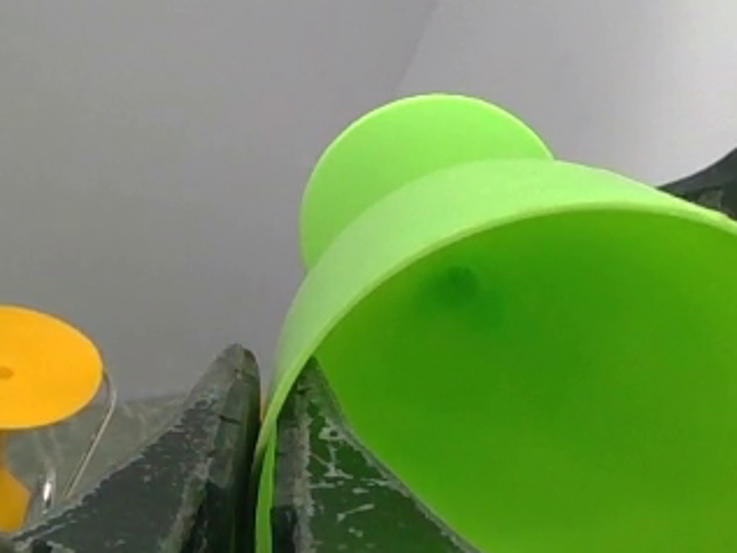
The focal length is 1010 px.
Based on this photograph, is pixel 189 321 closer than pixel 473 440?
No

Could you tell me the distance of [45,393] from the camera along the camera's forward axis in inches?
14.60

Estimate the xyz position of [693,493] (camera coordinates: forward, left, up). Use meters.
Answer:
(0.168, -0.053, -0.035)

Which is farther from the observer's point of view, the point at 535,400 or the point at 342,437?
the point at 535,400

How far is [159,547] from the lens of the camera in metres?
0.08

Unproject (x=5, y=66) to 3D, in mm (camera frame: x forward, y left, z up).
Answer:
(730, 271, 157)

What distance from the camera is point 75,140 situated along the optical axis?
81.5cm

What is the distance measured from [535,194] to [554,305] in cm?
7.3

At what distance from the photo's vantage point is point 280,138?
993mm

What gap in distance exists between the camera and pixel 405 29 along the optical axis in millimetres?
1042

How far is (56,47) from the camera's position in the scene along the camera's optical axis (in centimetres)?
75.4

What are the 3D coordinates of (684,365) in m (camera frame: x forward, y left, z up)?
(0.172, -0.053, -0.015)

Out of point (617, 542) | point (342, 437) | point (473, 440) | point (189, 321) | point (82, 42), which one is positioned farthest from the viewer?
point (189, 321)

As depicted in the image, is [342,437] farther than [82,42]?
No

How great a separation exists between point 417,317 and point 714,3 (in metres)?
0.80

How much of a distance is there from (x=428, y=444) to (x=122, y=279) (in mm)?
788

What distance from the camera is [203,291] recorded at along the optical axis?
103.8cm

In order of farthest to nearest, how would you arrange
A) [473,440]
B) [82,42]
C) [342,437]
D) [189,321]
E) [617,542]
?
[189,321]
[82,42]
[473,440]
[617,542]
[342,437]

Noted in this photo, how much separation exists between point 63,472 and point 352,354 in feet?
2.51

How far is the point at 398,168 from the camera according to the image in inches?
10.46

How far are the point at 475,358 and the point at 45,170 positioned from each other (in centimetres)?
67.4

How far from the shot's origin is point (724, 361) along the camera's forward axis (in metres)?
0.16
